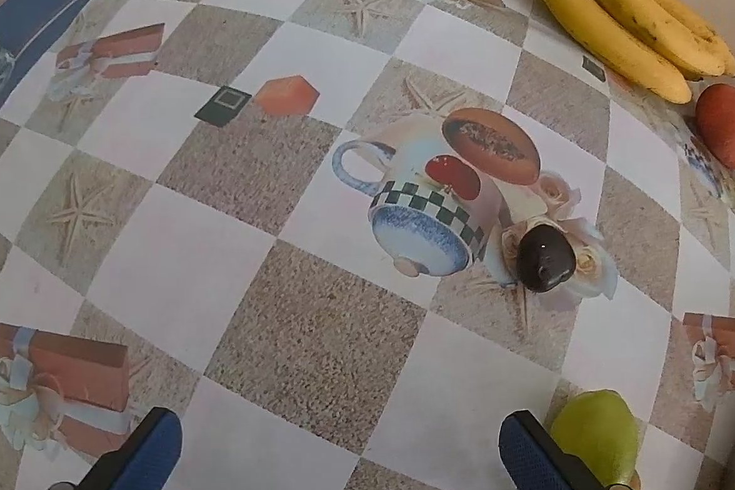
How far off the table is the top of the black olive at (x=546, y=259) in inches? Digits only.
0.8
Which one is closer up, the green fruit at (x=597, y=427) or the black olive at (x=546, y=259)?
green fruit
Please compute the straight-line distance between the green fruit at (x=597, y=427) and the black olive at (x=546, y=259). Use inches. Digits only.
2.6
